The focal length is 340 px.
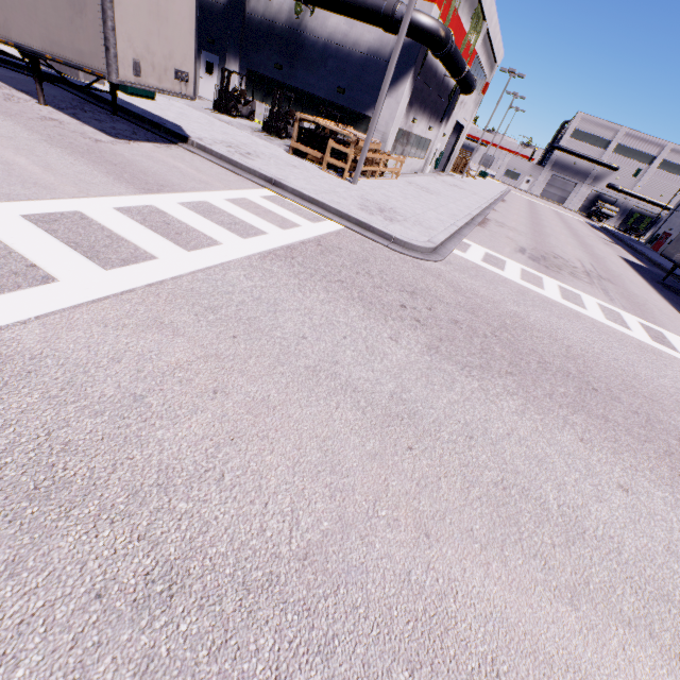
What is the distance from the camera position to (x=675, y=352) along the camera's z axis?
33.4ft

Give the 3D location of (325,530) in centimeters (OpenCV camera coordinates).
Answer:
(-12, 156, 278)

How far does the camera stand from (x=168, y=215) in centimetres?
669

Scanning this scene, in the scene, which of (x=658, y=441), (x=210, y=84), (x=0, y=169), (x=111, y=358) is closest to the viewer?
(x=111, y=358)

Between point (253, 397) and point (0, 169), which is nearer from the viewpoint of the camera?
point (253, 397)

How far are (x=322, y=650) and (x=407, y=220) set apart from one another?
11.8m

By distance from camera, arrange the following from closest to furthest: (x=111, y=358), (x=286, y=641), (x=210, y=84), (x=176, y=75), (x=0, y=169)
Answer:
(x=286, y=641), (x=111, y=358), (x=0, y=169), (x=176, y=75), (x=210, y=84)

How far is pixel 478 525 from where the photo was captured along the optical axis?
10.7 feet

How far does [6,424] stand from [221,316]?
2416 millimetres

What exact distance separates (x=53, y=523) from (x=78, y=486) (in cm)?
27

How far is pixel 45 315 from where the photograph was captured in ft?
12.0

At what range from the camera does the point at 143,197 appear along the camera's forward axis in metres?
7.02

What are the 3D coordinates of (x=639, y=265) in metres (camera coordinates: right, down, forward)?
(23.46, -5.88, 26.67)

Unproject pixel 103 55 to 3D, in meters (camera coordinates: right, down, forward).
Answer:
(-5.66, -6.81, 8.14)

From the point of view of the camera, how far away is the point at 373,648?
2.26 m

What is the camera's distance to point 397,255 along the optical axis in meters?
9.24

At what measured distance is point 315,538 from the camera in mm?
2703

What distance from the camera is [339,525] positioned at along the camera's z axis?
9.34ft

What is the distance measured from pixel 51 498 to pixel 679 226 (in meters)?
60.0

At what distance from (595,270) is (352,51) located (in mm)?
17454

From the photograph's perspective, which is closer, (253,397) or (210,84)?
(253,397)

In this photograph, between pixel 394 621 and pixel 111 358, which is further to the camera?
pixel 111 358

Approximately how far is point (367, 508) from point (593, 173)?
86.9 metres
